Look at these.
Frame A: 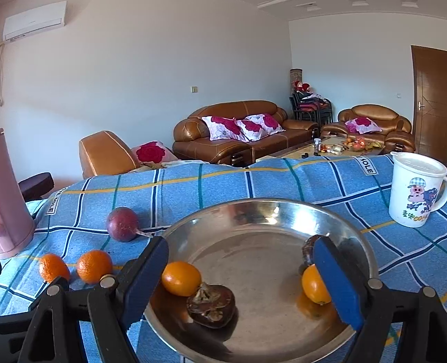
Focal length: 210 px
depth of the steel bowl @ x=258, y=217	11.4 inches
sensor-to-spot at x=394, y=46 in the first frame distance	89.3 inches
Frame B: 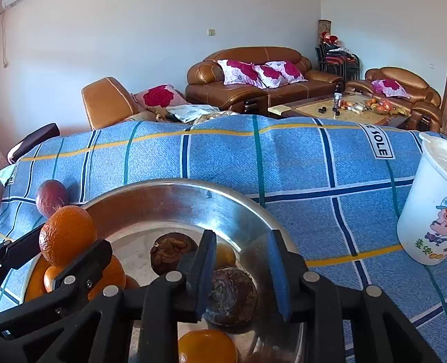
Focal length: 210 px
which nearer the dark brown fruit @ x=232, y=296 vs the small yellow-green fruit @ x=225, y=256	The dark brown fruit
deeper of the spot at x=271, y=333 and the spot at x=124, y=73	The spot at x=124, y=73
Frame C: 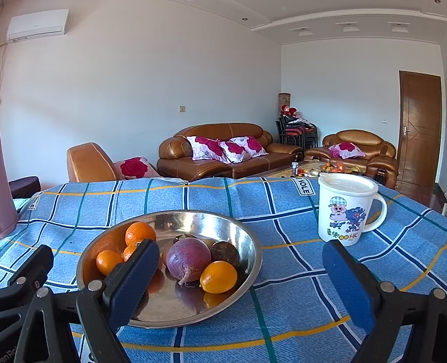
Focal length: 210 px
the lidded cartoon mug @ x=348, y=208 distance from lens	10.2 inches
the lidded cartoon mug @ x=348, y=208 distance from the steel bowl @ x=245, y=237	6.0 inches
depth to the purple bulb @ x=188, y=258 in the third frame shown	8.6 inches
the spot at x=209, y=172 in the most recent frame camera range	85.9 inches
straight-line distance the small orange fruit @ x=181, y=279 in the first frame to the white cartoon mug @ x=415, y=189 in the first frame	12.5 inches
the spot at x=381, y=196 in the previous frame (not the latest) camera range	7.4 inches
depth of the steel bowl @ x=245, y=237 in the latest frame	10.8 inches
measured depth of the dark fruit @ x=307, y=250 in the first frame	8.1 inches
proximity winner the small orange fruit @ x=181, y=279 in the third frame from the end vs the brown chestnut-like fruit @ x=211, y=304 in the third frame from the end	The brown chestnut-like fruit
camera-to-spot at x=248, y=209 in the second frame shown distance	6.4 inches
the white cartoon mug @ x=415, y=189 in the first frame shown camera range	8.0 inches
